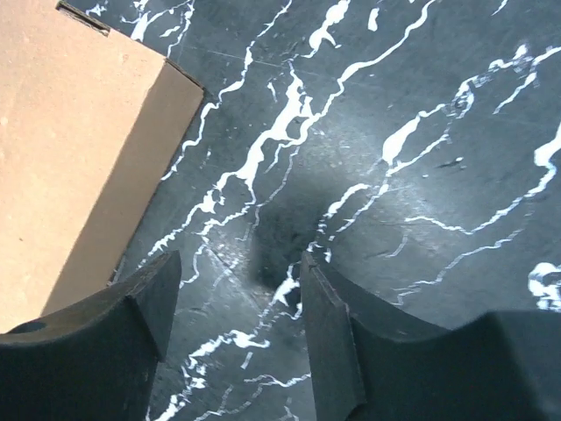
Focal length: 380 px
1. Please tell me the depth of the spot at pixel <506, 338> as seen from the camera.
About 3.6 cm.
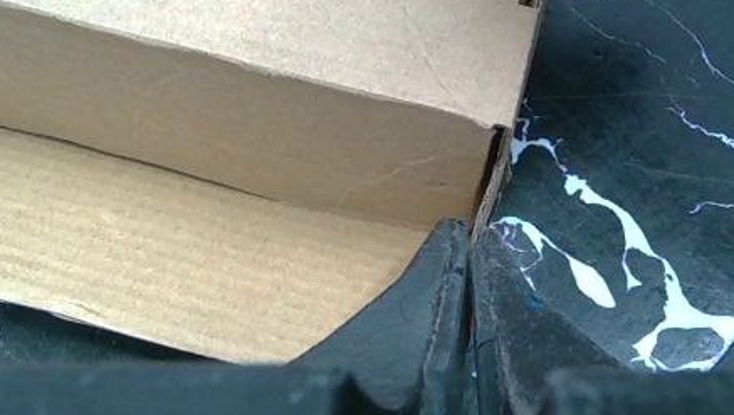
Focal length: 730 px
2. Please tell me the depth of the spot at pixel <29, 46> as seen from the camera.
About 16.1 cm.
